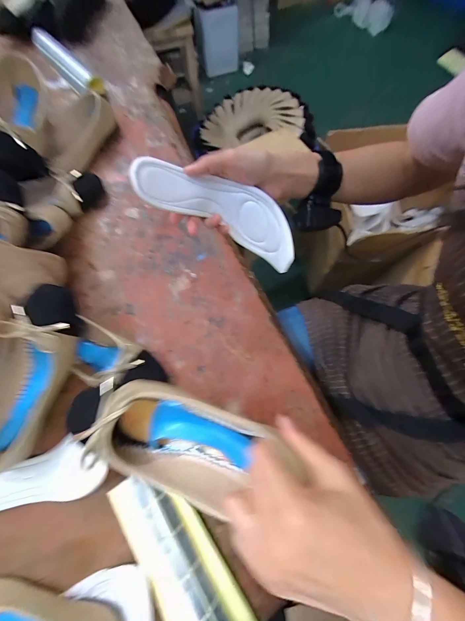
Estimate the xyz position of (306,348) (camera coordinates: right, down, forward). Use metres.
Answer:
(0.140, 0.072, 0.467)

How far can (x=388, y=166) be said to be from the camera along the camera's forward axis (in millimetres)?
350

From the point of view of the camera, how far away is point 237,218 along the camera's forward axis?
33.3cm

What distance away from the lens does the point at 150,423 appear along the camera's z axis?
0.265m

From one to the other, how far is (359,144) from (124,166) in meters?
0.873

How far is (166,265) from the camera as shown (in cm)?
44.9

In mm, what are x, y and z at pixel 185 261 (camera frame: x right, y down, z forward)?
(-86, -89, 449)

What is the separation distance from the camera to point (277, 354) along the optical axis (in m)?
0.392

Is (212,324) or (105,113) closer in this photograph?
(212,324)

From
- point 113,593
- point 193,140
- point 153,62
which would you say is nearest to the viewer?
point 113,593

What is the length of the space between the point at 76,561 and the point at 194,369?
272 mm

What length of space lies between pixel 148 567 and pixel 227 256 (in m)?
0.435

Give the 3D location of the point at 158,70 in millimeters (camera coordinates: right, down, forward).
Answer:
(-183, -595, 613)

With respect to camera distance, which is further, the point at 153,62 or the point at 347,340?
the point at 153,62

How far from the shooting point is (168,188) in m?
0.291

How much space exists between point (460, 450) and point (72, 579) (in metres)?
0.521

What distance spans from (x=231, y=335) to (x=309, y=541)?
0.280m

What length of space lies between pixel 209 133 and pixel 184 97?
0.343 meters

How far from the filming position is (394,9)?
5.336 feet

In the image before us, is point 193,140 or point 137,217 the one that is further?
point 193,140

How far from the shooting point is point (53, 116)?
0.583 m

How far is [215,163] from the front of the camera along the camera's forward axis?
0.288 m

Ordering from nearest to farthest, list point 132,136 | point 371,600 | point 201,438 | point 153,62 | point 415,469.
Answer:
1. point 371,600
2. point 201,438
3. point 415,469
4. point 132,136
5. point 153,62
